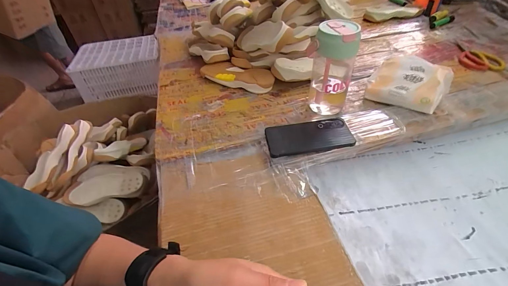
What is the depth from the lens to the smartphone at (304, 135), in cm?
51.1
